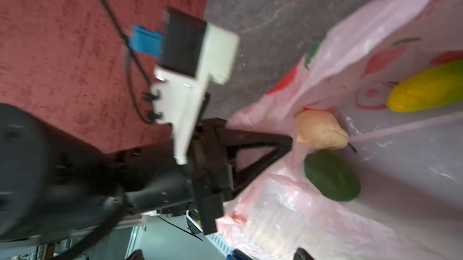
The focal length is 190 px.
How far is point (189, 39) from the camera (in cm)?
11.2
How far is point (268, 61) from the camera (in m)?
0.454
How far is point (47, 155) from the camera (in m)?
0.083
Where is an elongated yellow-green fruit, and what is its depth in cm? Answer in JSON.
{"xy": [441, 83], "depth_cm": 23.3}
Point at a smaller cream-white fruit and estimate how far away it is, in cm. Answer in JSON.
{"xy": [322, 130], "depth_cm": 30.1}
